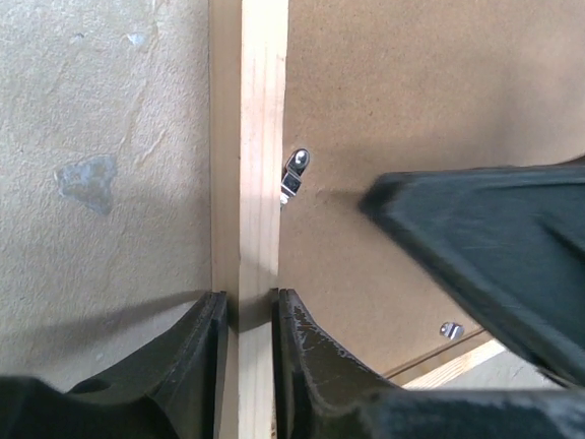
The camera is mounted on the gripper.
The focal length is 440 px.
Input: Tool tip moves 6 cm along its heading. Still short of the small metal clip @ (299, 160) afterwards? Reply YES or NO.
Output: NO
Input: In which direction and by how much should the end effector translate sideways to align with the small metal clip @ (299, 160)?
Output: Something like 1.6 cm right.
